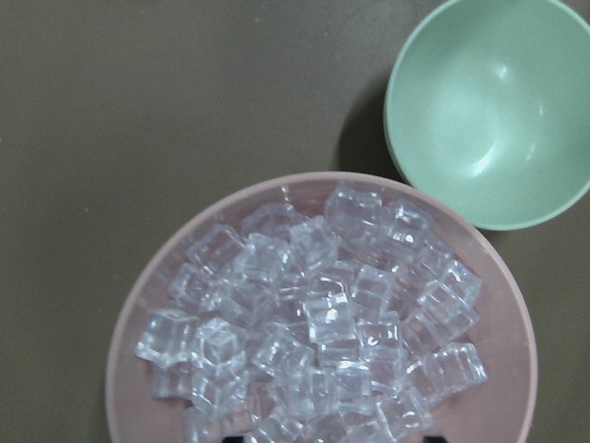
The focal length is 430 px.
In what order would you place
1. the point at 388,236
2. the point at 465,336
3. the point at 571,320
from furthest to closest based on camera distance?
the point at 571,320 > the point at 465,336 > the point at 388,236

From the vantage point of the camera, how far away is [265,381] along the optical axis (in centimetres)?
23.7

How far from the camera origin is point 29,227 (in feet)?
0.900

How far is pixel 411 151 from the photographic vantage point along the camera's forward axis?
271 mm

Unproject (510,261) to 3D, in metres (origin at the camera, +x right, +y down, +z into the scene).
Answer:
(0.152, 0.029, 0.302)

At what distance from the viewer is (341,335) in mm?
236

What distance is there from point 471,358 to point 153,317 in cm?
16.9

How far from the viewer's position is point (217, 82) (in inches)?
10.97

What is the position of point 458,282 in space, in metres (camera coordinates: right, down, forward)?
(0.082, 0.032, 0.216)

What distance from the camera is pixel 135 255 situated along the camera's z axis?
28.1 centimetres

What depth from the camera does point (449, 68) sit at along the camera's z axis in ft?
0.904

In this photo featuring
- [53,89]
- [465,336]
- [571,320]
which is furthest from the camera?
[571,320]

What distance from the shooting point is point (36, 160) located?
27.2cm

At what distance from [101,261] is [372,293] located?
0.176m

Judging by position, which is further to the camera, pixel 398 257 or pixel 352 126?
pixel 352 126

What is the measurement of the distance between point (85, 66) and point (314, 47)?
148 millimetres

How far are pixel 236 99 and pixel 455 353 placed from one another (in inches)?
7.97

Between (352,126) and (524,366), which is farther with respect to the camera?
(352,126)

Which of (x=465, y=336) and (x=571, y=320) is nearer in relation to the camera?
(x=465, y=336)

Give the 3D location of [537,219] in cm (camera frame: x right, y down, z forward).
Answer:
(13.8, -0.1, 24.2)

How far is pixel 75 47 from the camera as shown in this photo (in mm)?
270

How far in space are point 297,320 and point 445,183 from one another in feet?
0.440

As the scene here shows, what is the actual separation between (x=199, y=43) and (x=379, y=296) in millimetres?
195
